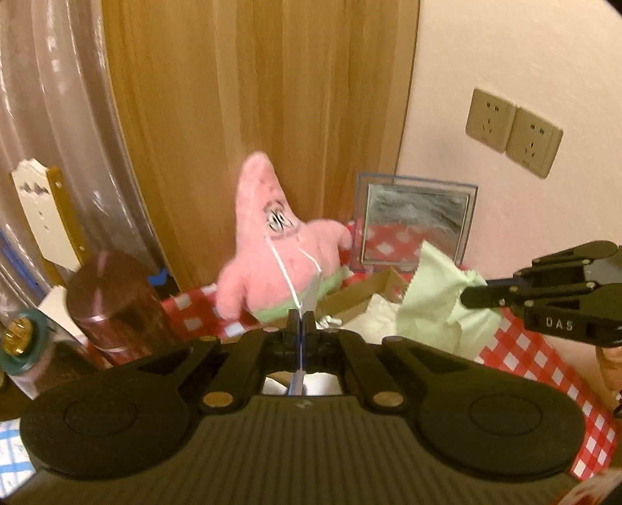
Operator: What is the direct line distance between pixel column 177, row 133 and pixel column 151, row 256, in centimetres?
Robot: My estimate is 111.7 centimetres.
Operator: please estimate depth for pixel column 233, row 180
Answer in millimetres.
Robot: About 407 millimetres from the camera.
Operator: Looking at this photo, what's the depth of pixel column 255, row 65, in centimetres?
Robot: That's 31.7 centimetres.
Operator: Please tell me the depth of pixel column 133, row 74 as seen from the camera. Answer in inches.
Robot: 9.5 inches, roughly.
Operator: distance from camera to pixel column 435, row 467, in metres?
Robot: 0.037 metres.
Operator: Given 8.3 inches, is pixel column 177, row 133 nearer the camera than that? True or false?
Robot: False
